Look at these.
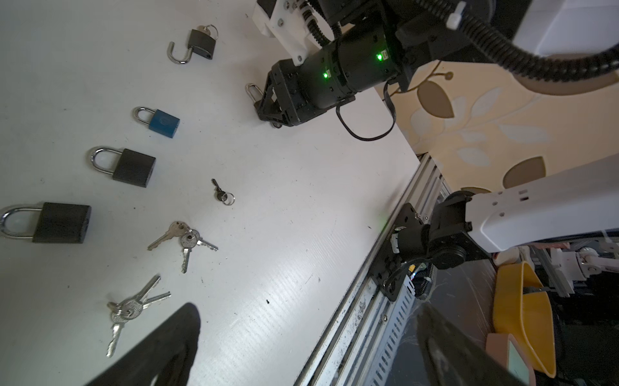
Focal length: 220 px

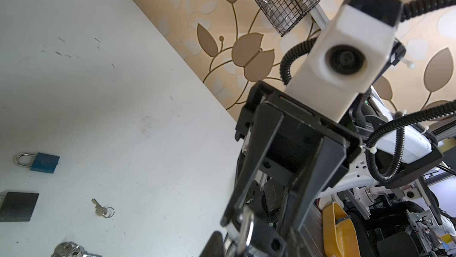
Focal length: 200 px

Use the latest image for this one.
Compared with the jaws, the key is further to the left in the image.
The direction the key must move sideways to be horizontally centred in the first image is right.
